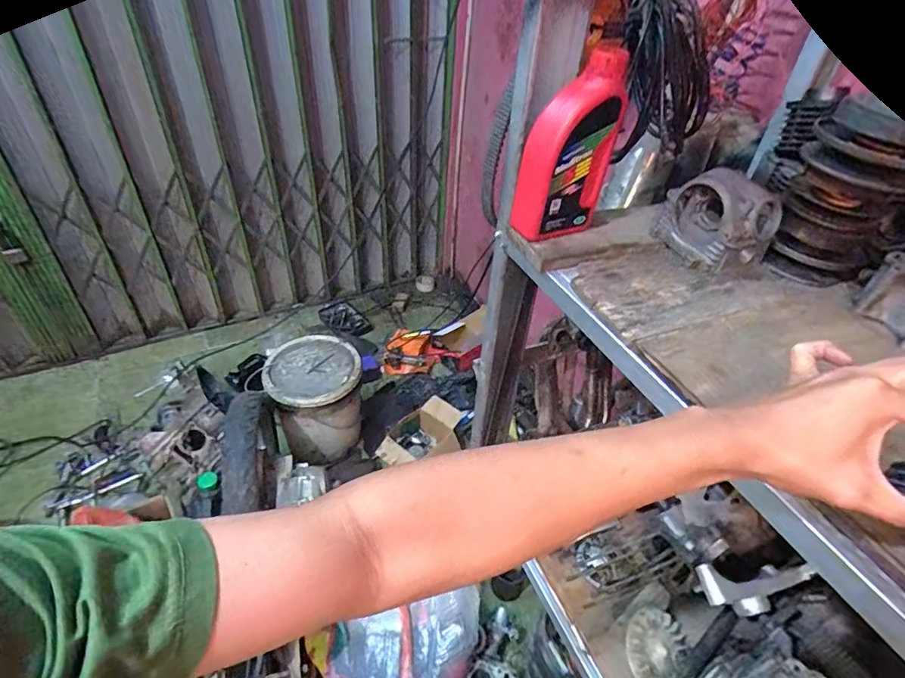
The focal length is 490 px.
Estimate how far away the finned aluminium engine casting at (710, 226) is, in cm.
66.6
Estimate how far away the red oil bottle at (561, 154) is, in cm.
61.2
